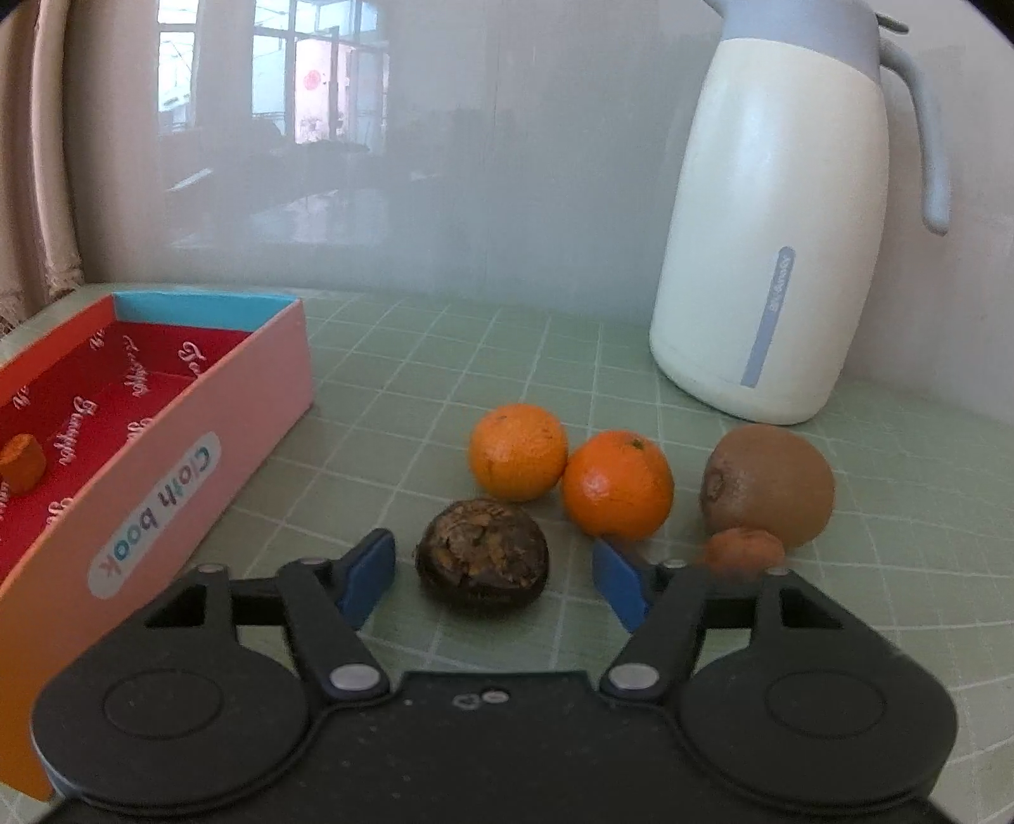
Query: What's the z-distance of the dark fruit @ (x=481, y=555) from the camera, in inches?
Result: approximately 5.5 inches
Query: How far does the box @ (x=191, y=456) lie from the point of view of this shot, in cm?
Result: approximately 14.6 centimetres
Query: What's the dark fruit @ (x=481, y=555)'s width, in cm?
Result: approximately 4.3 centimetres
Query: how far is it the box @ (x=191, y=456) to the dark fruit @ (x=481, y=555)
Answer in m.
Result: approximately 0.110 metres
